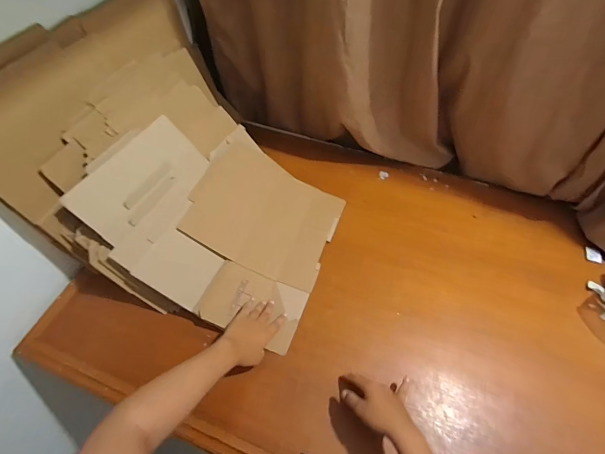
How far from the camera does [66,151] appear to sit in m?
0.601

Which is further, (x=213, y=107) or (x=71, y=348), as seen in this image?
(x=213, y=107)

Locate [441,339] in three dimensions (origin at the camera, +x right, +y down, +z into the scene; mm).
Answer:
(269, 218, 657)

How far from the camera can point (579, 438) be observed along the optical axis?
0.564 metres

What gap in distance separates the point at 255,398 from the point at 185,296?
23.3 centimetres

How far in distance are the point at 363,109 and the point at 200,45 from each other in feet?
1.623

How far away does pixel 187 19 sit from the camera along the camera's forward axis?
2.764 ft

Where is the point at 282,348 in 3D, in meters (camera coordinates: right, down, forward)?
(-0.039, 0.234, 0.655)

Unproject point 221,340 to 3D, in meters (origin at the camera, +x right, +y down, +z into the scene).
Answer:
(-0.132, 0.186, 0.554)

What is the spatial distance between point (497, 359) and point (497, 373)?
2.3 cm

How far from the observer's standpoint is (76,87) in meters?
0.598

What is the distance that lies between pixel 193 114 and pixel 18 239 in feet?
1.381

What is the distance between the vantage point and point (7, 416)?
0.670 metres

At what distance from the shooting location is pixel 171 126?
0.719 m

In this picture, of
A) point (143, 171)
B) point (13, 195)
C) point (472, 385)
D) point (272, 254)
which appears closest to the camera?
point (13, 195)

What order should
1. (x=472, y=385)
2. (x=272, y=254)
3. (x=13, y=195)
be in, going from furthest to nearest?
(x=272, y=254), (x=472, y=385), (x=13, y=195)

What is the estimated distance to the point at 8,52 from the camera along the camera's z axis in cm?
50.8

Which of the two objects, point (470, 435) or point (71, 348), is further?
point (71, 348)

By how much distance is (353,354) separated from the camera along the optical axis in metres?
0.649

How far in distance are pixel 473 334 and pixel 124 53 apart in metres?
0.868

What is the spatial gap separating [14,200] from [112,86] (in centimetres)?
26.9

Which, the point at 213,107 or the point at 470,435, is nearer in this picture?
the point at 470,435

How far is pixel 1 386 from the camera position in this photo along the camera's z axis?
0.667m
